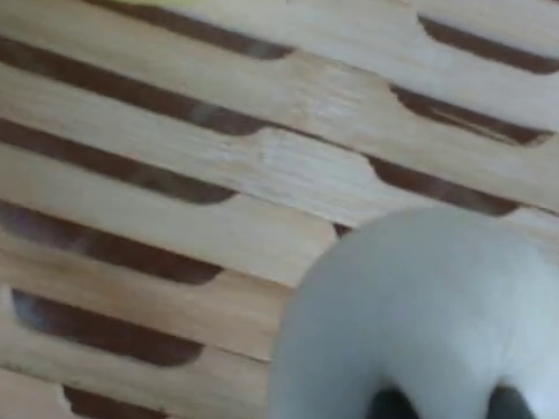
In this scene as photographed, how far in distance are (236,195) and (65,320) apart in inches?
1.53

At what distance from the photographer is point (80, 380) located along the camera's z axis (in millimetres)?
198

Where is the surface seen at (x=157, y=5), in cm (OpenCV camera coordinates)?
(-2.2, -3.8, 19.8)

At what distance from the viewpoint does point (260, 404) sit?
198 mm

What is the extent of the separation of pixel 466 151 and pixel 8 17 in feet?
0.288

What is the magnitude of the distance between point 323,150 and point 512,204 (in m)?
0.038

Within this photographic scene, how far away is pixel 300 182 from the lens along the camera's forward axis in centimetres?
19.8

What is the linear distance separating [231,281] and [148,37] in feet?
0.157

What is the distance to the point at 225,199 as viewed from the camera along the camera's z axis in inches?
7.81

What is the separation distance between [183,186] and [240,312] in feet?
0.085

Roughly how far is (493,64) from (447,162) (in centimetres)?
2.1

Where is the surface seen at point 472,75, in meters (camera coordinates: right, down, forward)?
(0.037, -0.026, 0.198)

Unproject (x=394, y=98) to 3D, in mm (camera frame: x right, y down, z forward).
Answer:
(22, -21, 198)

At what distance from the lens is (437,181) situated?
198mm

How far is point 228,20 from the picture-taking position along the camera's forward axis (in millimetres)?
198

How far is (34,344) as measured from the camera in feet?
0.651

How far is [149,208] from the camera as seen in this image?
0.652ft

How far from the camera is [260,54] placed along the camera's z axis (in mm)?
199
